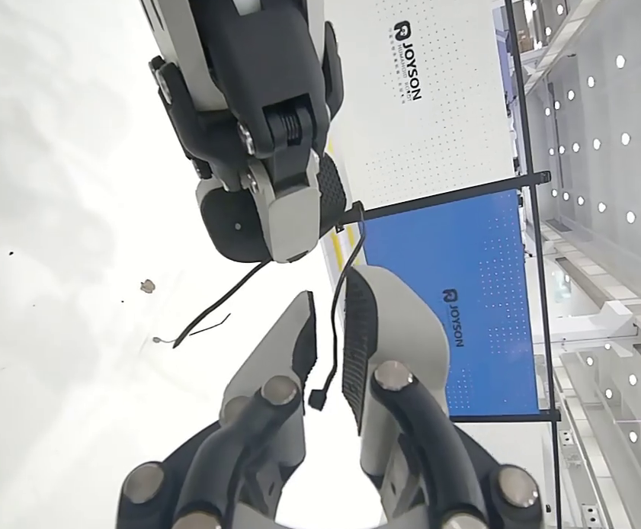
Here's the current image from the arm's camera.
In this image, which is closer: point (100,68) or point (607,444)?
point (100,68)
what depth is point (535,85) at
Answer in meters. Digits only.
5.56
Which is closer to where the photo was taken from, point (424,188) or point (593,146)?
point (424,188)
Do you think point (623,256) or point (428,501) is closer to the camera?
point (428,501)
